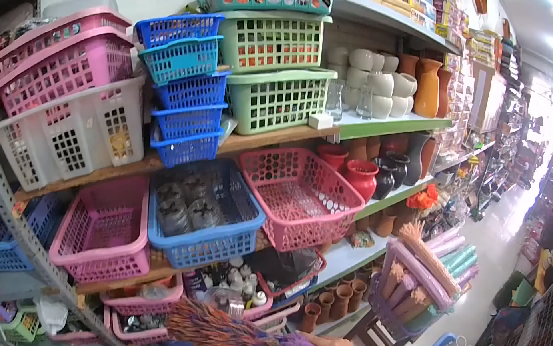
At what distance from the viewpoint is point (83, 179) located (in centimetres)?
37.5

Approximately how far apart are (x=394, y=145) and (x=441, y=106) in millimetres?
329

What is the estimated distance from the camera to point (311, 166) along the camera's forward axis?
100.0 centimetres

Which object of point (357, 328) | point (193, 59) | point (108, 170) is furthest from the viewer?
point (357, 328)

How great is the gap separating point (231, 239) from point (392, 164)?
0.766 meters

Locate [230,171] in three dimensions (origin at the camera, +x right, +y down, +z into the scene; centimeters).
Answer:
(-17.6, -0.5, 92.6)

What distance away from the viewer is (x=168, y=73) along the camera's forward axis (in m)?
0.309

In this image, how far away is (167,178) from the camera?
80.0 centimetres

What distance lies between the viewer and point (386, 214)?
4.359 ft

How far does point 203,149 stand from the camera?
427 millimetres

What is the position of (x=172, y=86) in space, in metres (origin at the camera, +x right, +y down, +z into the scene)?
(-0.160, -0.140, 0.344)

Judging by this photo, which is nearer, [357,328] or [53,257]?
[53,257]

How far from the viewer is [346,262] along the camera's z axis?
1.132m

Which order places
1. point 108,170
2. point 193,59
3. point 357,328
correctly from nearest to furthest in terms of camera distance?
point 193,59 < point 108,170 < point 357,328

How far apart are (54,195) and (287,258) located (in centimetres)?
88.6

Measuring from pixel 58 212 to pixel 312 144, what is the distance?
1.059 m

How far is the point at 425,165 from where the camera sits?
1.147 metres

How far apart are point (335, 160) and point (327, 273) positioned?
1.693ft

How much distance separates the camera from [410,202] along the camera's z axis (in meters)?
1.179

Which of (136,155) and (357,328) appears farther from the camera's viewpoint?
(357,328)

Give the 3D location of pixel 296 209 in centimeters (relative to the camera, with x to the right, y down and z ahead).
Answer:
(7.3, 13.1, 87.8)

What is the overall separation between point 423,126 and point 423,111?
68 millimetres

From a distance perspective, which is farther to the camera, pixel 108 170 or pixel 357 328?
pixel 357 328
